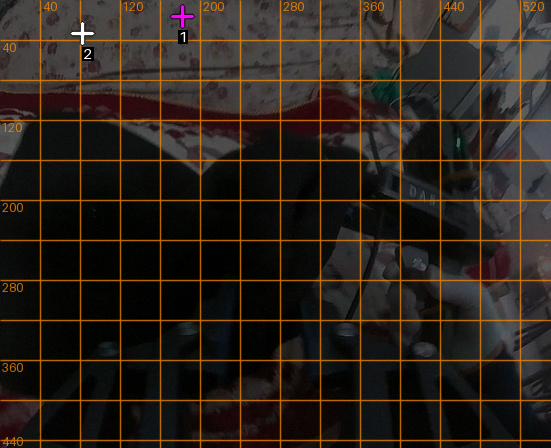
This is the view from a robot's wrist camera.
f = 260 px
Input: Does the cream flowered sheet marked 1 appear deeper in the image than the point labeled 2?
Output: yes
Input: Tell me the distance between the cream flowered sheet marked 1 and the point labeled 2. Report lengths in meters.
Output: 0.183
